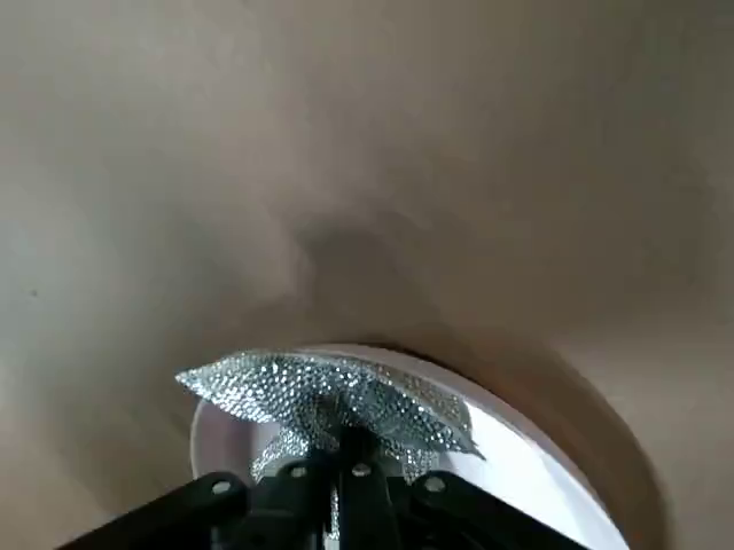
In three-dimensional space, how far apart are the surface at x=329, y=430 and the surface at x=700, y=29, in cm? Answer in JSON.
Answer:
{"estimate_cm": 13.1}
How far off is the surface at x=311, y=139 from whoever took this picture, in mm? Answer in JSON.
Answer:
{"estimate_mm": 133}
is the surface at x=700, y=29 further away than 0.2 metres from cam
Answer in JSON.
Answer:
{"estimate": false}
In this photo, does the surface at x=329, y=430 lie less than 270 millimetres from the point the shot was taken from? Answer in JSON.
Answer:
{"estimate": true}
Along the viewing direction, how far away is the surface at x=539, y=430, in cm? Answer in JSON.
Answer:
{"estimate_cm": 13.5}
